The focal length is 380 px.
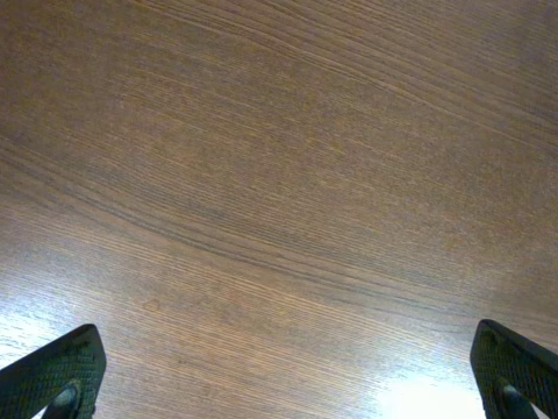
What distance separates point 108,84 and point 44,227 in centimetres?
12.2

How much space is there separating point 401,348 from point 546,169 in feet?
0.624

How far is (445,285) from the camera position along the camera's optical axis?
309 millimetres

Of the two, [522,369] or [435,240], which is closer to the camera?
[522,369]

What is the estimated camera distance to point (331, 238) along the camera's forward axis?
303 millimetres

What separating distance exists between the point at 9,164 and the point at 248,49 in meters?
0.203

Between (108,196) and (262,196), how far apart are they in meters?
0.119

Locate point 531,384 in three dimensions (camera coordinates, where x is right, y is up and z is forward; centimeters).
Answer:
(5.0, -3.4, 7.2)

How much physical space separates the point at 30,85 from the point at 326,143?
0.748 ft

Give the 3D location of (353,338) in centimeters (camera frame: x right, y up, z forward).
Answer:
(6.3, -10.7, 31.2)

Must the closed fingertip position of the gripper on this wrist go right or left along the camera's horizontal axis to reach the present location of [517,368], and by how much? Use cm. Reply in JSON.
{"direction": "right", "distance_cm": 4.7}

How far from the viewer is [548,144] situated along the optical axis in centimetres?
29.8

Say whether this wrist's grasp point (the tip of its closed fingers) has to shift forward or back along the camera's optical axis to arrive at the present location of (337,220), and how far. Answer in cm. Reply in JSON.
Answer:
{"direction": "forward", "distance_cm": 20.7}

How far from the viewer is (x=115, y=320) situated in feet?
1.011

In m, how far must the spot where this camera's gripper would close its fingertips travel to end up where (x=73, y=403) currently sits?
0.050

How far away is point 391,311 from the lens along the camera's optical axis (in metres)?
0.310

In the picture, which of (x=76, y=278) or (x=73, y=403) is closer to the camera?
(x=73, y=403)

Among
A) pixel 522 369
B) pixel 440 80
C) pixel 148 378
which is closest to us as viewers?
pixel 522 369

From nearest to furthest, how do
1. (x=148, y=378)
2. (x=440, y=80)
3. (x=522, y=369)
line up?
(x=522, y=369)
(x=440, y=80)
(x=148, y=378)

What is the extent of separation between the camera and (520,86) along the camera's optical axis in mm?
293

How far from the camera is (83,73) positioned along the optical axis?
28.8cm

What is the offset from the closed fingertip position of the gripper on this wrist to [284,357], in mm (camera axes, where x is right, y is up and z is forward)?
(2, -89, 218)

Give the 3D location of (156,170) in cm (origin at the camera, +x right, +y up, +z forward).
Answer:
(-9.5, 3.0, 29.6)

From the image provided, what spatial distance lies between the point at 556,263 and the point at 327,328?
201 millimetres

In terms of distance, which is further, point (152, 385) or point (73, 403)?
point (152, 385)

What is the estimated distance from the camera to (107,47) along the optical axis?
11.27 inches

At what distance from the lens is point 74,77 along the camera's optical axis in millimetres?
288
